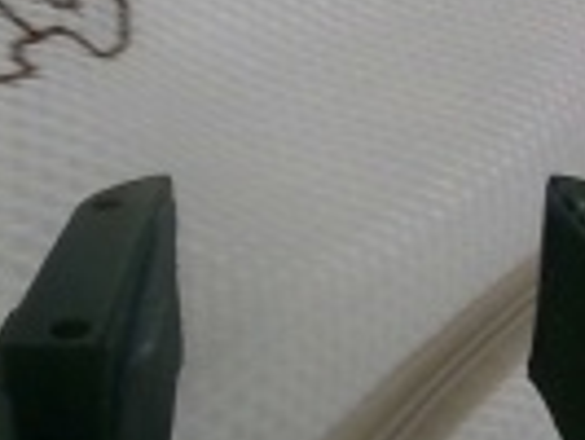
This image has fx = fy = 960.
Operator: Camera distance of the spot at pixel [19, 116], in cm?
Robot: 14.5
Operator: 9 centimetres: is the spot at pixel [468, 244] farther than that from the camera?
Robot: yes
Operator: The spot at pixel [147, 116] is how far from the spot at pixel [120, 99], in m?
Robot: 0.005
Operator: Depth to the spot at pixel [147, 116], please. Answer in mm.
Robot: 161
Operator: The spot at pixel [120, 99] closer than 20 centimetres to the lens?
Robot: yes
